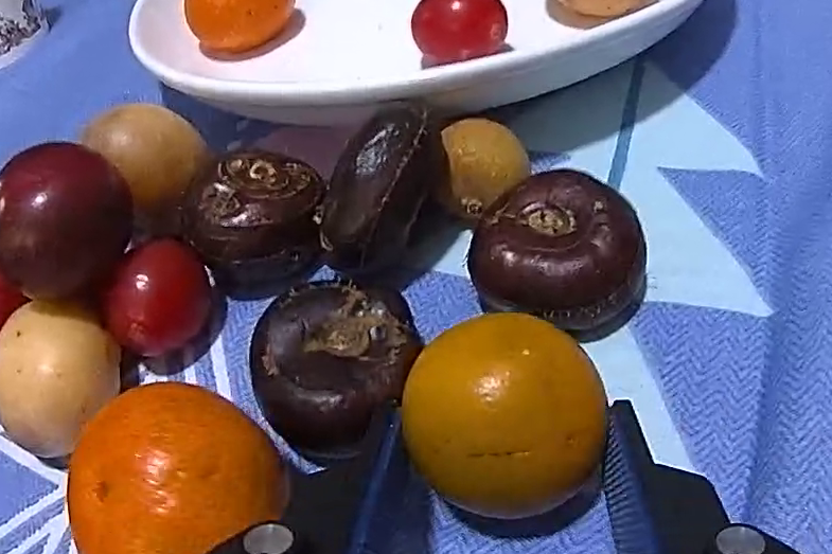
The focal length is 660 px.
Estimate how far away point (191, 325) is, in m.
0.152
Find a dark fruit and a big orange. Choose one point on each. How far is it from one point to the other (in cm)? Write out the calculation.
Dark fruit: pixel (559, 251), depth ~ 14.7 cm
Big orange: pixel (171, 470), depth ~ 9.6 cm
Offset in the image plane ~ 7.8 cm
Depth offset = 14.7 - 9.6 = 5.1 cm
Straight-line distance = sqrt(offset in the image plane**2 + depth offset**2) = sqrt(7.8**2 + 5.1**2) = 9.3 cm
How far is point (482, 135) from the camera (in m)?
0.172
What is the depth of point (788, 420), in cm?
12.7
